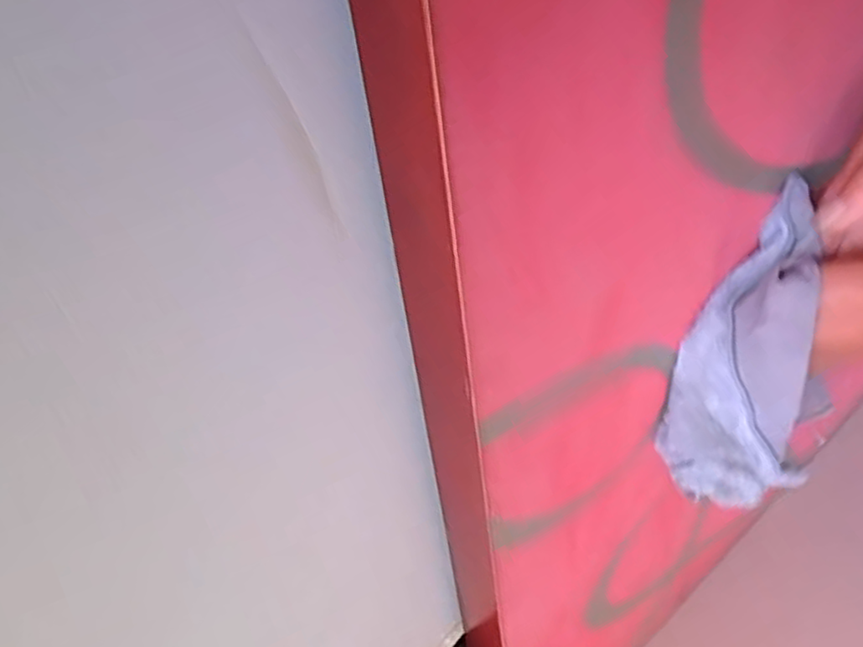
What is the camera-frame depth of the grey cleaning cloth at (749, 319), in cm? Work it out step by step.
Edges: (787, 179), (757, 503)
True span parallel to the image plane ≈ 16.8 cm
Span in the image = √((787 − 757)² + (503 − 179)²) = 325 px
Focal length ≈ 660 px
Distance from the camera = focal length × true span ÷ span in the image = 660 × 16.8 ÷ 325 = 34.1 cm
